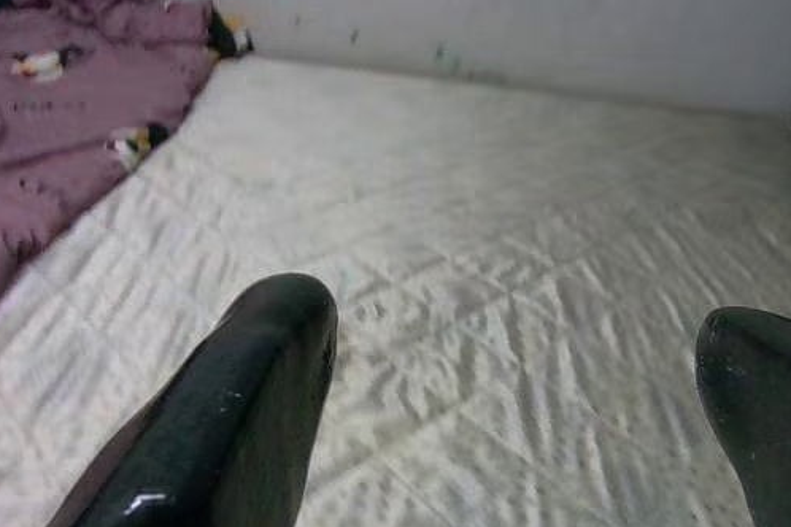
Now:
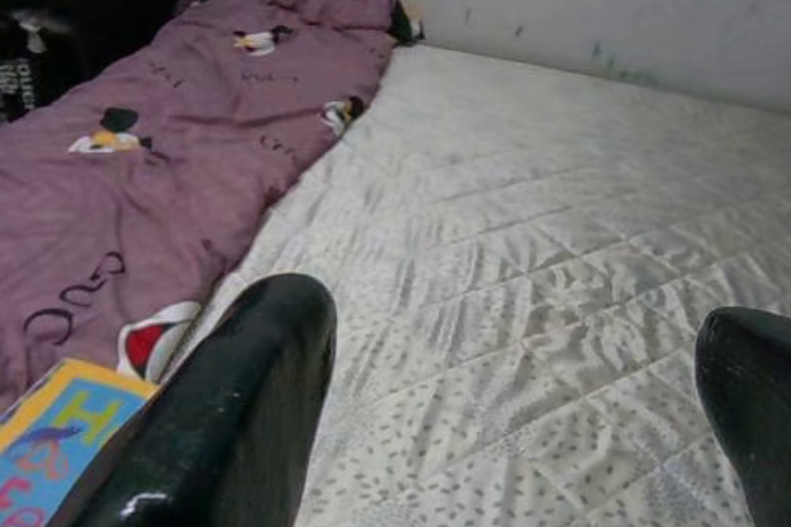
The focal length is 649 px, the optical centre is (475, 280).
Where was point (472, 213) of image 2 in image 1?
[277, 245]
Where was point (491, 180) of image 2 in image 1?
[306, 204]
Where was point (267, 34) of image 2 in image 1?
[53, 55]
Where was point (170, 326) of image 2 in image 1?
out of view
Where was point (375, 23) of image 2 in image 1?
[188, 36]
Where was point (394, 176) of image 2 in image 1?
[191, 211]
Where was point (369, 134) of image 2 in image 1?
[171, 163]
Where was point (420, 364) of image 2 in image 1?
hidden
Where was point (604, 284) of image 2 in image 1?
[420, 314]
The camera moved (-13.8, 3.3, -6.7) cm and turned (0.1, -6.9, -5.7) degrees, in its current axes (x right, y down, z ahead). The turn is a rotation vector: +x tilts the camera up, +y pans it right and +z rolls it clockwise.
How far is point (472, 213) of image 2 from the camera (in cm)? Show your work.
Same point in image 1: (277, 245)
Lens distortion: small
With the camera's turn undone = (277, 245) rotated by (-0.1, 6.9, 5.7) degrees = (364, 232)
Parallax in x = 364 - 472 = -108 px
Pixels from centre = 364 - 475 = -111 px
Depth = (focal length * move right - pixels from centre * move ahead) / parallax = (649 * (-13.8) - (-111) * (-6.7)) / (-108) = (-8956.2 - 743.7) / (-108) = -9699.9 / (-108) = 89.8 cm
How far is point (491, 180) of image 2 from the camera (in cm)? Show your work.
Same point in image 1: (306, 204)
Lens distortion: small
With the camera's turn undone = (306, 204) rotated by (-0.1, 6.9, 5.7) degrees = (395, 195)
Parallax in x = 395 - 491 = -96 px
Pixels from centre = 395 - 475 = -80 px
Depth = (focal length * move right - pixels from centre * move ahead) / parallax = (649 * (-13.8) - (-80) * (-6.7)) / (-96) = (-8956.2 - 536) / (-96) = -9492.2 / (-96) = 98.9 cm
